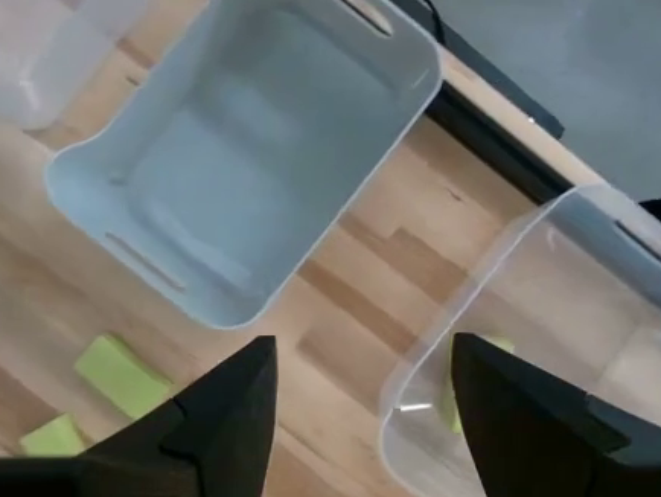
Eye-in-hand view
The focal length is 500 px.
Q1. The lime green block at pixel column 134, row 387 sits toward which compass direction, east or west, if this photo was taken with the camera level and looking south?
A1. east

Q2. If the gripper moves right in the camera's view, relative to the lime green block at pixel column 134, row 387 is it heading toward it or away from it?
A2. away from it

